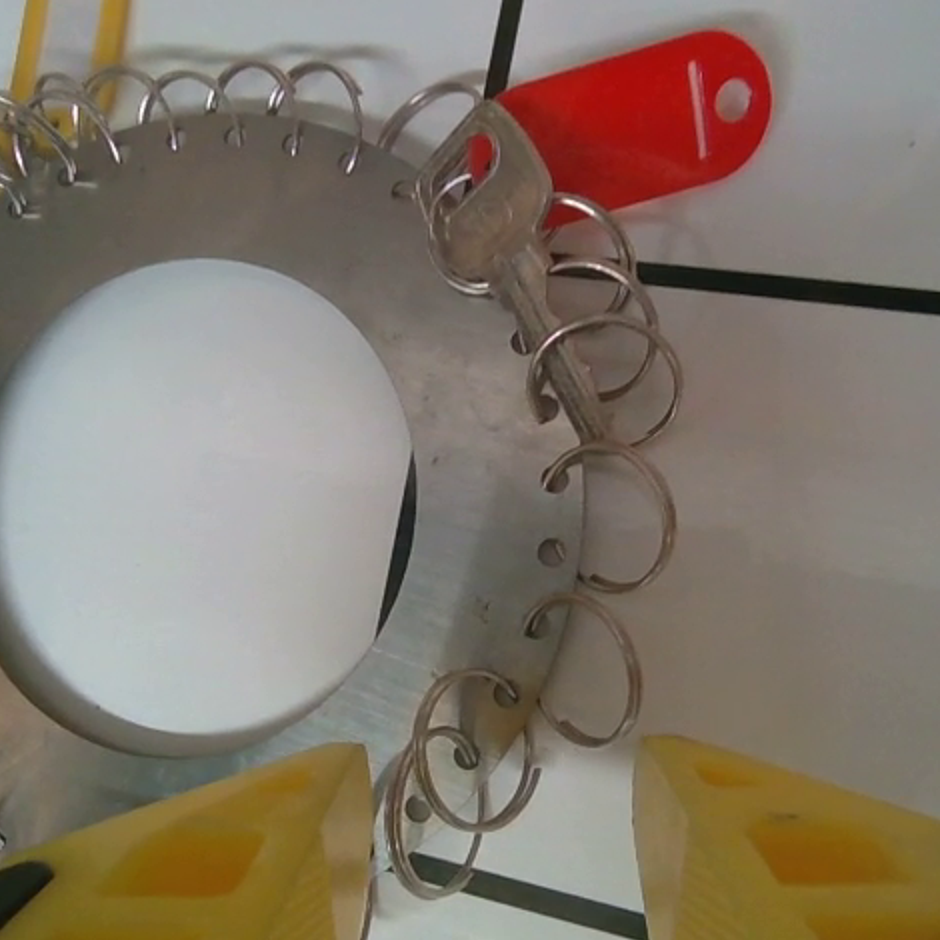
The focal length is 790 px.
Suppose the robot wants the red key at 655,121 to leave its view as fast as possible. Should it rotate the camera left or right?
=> left
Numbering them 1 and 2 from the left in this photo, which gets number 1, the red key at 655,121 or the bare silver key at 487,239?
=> the bare silver key
